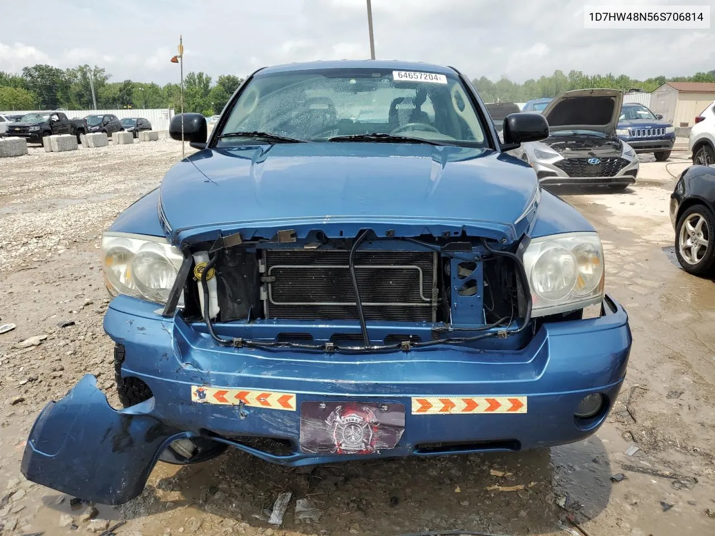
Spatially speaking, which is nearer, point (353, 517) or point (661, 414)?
point (353, 517)

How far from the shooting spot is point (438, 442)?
1823 millimetres

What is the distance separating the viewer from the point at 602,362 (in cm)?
184

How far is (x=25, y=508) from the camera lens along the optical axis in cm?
218

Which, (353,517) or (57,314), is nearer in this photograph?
(353,517)

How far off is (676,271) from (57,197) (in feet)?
31.3

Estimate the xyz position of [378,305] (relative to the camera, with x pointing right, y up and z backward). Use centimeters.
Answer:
(7, -13, -204)

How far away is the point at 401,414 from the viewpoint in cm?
177

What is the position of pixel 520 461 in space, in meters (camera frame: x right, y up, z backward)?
(0.71, -0.84, -2.49)

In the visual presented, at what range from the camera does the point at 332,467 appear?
2.45m

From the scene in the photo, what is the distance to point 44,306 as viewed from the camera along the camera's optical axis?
4328 mm

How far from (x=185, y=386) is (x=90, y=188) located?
1064 cm

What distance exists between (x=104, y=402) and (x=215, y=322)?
455mm

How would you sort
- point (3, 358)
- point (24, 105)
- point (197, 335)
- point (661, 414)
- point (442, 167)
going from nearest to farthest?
point (197, 335) < point (442, 167) < point (661, 414) < point (3, 358) < point (24, 105)

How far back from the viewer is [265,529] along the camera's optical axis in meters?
2.07

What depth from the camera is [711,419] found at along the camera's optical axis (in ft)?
9.27

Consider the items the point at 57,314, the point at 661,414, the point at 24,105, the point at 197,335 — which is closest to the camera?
the point at 197,335

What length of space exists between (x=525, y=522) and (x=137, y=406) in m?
1.45

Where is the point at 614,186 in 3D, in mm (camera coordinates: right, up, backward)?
(4752, 1505, -10578)

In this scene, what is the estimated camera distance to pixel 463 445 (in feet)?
6.33

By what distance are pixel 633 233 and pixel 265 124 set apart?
541 centimetres

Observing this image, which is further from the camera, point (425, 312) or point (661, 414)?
point (661, 414)

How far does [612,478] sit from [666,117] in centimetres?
4637
